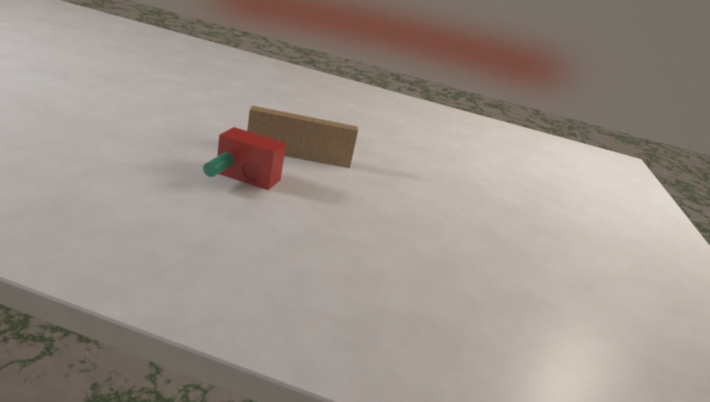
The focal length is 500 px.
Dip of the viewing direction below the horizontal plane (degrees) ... 26 deg
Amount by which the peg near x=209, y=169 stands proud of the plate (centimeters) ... 4.4 cm
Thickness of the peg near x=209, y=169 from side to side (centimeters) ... 1.9 cm
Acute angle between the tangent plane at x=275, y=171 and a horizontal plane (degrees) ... 89 deg
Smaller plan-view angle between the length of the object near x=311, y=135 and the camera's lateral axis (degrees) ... 0 deg
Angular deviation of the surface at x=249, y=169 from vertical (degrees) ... 0 deg
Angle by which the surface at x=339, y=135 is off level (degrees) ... 90 deg
